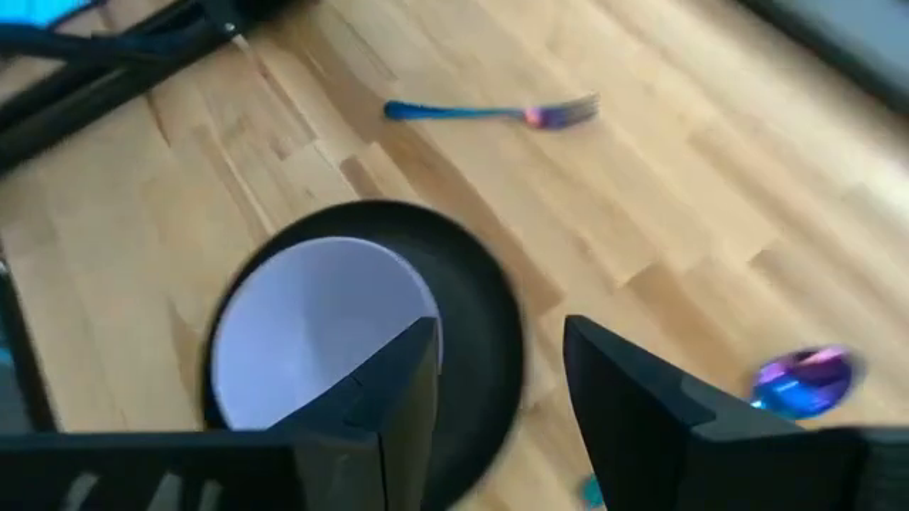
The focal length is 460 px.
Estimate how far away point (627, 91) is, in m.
0.434
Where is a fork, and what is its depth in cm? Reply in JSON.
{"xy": [557, 115], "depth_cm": 43.2}
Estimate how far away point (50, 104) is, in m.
0.488
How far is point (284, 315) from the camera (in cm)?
34.1
